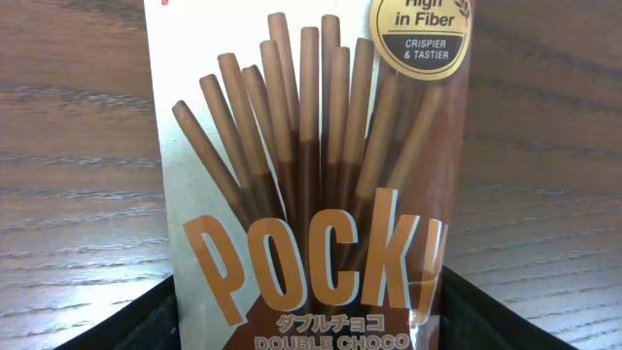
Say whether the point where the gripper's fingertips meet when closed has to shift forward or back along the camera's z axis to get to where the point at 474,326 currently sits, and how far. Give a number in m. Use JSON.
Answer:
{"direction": "back", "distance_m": 0.029}

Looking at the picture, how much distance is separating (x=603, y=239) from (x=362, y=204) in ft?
0.337

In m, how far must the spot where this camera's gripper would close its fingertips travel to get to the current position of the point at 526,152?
0.086

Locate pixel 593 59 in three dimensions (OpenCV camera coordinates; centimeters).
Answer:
(9.6, -3.8, 10.5)

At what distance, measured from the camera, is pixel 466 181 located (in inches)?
4.11

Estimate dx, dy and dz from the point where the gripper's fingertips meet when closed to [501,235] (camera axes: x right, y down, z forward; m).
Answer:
(0.068, -0.013, 0.014)

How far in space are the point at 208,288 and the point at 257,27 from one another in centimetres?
6.6

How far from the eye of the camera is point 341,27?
0.076 m

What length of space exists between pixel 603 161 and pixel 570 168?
0.013 metres

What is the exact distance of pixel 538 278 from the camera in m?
0.113

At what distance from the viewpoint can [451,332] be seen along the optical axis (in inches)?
3.02

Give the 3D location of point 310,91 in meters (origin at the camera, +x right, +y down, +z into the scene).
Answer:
(0.001, -0.020, 0.078)

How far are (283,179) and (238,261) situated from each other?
0.077 ft

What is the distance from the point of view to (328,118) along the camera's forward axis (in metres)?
0.078

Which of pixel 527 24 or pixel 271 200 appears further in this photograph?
pixel 527 24

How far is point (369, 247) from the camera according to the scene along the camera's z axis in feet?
0.256

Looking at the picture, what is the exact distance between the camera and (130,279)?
9.4cm

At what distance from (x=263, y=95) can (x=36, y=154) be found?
67 millimetres

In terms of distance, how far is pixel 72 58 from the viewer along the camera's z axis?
85 mm

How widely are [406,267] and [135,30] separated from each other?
0.316 feet

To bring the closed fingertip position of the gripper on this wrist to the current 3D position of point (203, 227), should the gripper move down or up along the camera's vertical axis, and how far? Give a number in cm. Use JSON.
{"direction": "up", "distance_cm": 2.1}

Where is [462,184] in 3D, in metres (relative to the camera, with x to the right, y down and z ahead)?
(0.051, 0.004, 0.104)

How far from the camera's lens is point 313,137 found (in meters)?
0.078

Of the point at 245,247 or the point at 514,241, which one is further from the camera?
the point at 514,241
